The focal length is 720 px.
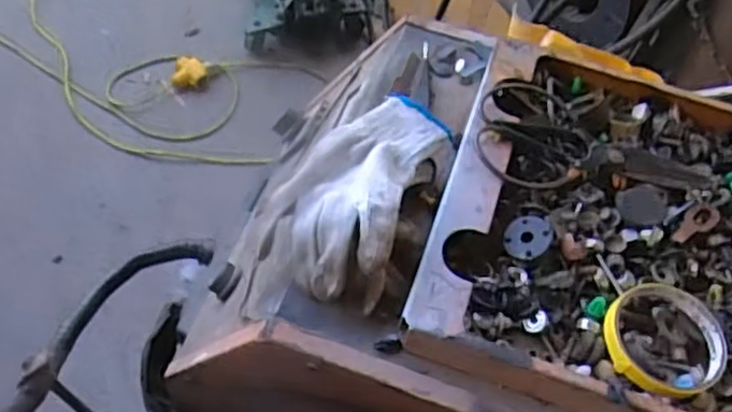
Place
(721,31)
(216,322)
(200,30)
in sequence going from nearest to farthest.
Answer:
(216,322), (721,31), (200,30)

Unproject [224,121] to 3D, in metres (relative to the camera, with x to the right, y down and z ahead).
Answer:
(-0.346, -0.207, 1.739)

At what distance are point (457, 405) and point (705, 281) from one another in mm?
225

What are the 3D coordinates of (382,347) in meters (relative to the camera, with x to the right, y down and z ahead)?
(0.012, 0.102, 0.518)

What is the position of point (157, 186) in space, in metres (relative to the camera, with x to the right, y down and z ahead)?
(-0.473, -0.044, 1.613)

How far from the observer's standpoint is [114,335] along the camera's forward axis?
1349mm

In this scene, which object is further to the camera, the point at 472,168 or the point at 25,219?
the point at 25,219

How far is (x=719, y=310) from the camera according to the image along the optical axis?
55.6 centimetres

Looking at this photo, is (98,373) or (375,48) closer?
(375,48)

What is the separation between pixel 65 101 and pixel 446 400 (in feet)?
5.010

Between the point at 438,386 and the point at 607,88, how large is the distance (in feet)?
1.104

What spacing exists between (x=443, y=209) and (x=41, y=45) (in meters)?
1.635

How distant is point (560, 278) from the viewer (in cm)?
55.3

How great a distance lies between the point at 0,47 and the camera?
1.853 meters

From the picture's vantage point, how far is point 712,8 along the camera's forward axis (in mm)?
1091

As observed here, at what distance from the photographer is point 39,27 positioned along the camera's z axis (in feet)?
6.137

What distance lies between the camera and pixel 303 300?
0.536 m

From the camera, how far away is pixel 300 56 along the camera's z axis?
6.071 feet

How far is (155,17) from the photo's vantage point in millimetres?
1900

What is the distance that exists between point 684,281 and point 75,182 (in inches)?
53.85

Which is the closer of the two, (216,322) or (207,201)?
(216,322)

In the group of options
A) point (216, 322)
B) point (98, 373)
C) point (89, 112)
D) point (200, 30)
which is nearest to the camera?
point (216, 322)

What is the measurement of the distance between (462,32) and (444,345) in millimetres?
345
